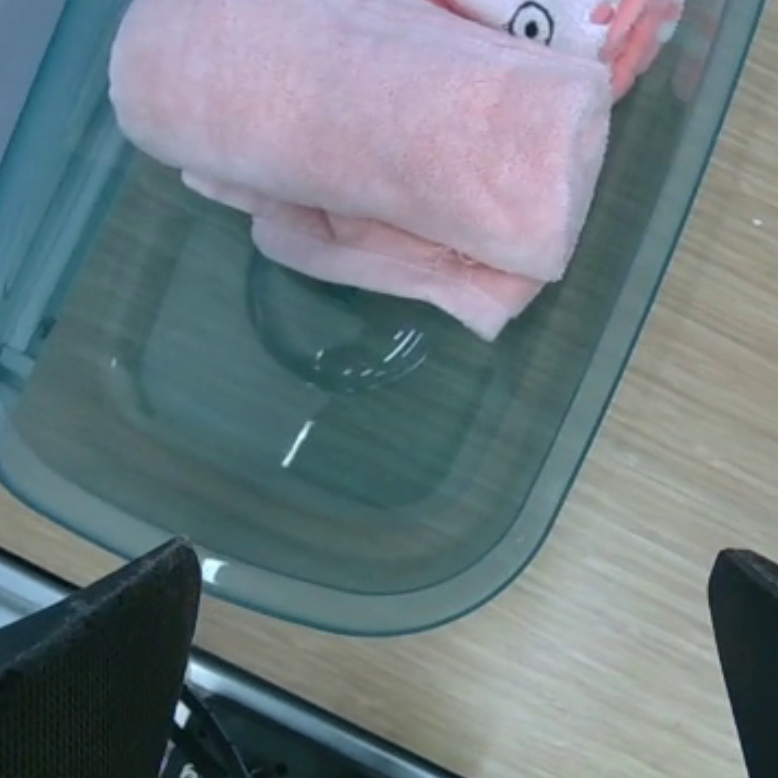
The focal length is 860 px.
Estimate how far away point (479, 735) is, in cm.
40.3
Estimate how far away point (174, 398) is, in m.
0.405
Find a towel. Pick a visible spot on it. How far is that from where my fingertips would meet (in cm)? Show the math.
Where the fingertips would meet: at (463, 570), depth ≈ 14.9 cm
Towel: at (409, 151), depth ≈ 31.1 cm
Ahead = object depth - fingertip depth = 31.1 - 14.9 = 16.2 cm
Right of the fingertips ≈ -2.3 cm
Down from the fingertips ≈ -13.3 cm
Distance = √(ahead² + right² + down²) = √(16.2² + (-2.3)² + (-13.3)²) = 21.1 cm
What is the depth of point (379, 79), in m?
0.308
